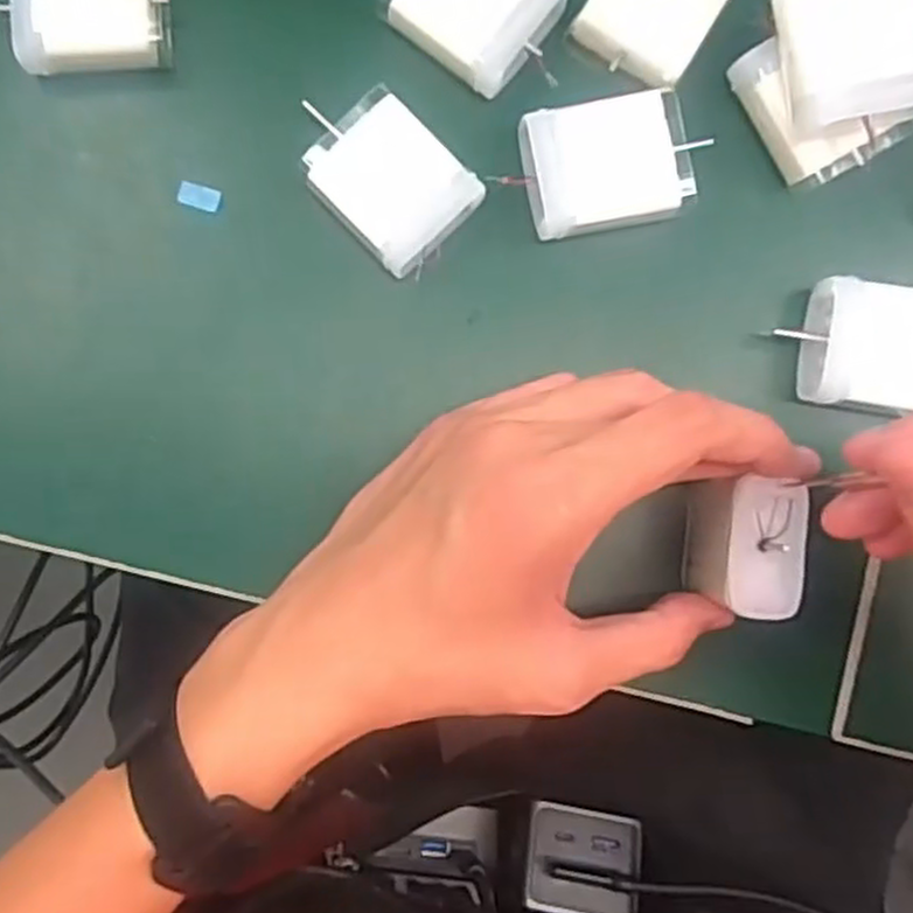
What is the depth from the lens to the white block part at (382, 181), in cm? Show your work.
Edges: (317, 118), (442, 242)
Actual size parallel to the image plane: about 6.0 cm
Size in pixels = sqrt((442 - 317)^2 + (242 - 118)^2) = 176 px
Focal length: about 870 px
Depth = focal length * actual size / size in pixels = 870 * 6.0 / 176 = 29.7 cm
